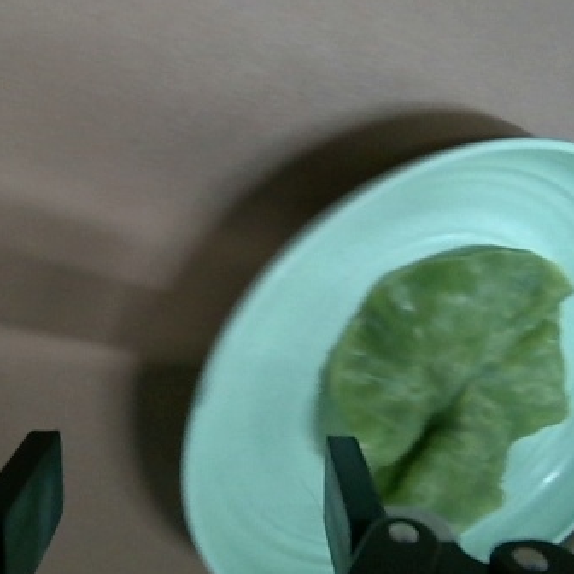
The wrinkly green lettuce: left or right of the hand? right
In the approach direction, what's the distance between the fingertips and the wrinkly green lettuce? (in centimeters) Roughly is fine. 7
